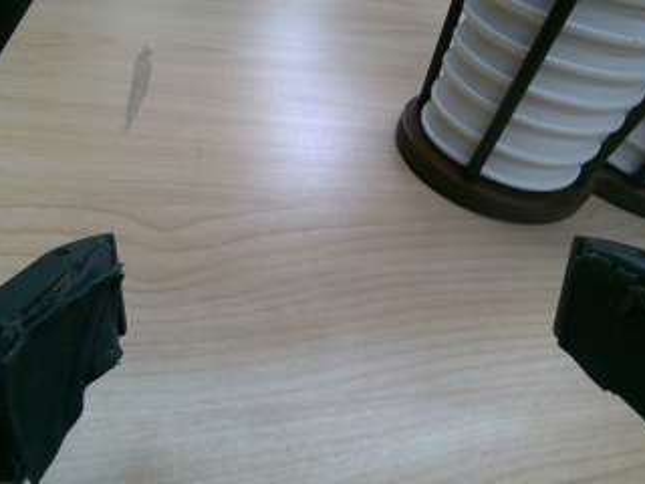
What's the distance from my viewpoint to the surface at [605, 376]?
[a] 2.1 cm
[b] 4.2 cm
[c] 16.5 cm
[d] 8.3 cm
d
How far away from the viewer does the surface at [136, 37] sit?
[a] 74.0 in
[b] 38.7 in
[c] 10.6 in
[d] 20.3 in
c
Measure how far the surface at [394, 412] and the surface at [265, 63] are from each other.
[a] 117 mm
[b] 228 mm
b
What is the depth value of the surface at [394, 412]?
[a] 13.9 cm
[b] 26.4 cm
a
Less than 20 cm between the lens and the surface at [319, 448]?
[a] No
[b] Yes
b
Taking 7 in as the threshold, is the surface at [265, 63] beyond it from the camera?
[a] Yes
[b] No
a
